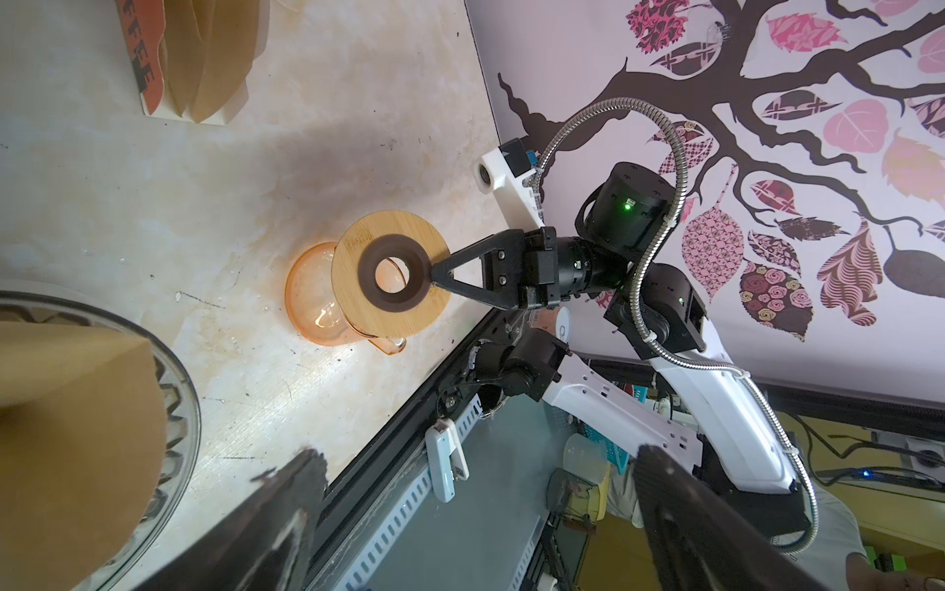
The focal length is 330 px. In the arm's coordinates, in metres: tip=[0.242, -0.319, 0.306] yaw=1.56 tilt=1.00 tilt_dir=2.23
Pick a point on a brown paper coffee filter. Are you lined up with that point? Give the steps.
Brown paper coffee filter: at (113, 432)
Where the gripper would land, going straight down: (203, 365)
Gap right in the picture ≈ -0.062 m
Gap up in the picture ≈ 0.000 m
Picture right, in the arm's axes = (cos(yaw), sin(yaw)) = (cos(1.56), sin(1.56)) = (0.011, 1.000)
Picture up, in the arm's axes = (-sin(yaw), cos(yaw)) = (-1.000, 0.011)
Move = gap right * picture right + gap up * picture up = -0.062 * (0.011, 1.000) + 0.000 * (-1.000, 0.011) = (-0.001, -0.062) m
New position = tip + move = (0.242, -0.319) + (-0.001, -0.062) = (0.241, -0.381) m
Distance to move = sqrt((-0.001)^2 + (-0.062)^2) = 0.062 m
Lined up (within 0.02 m)? 0.062 >= 0.02, so no
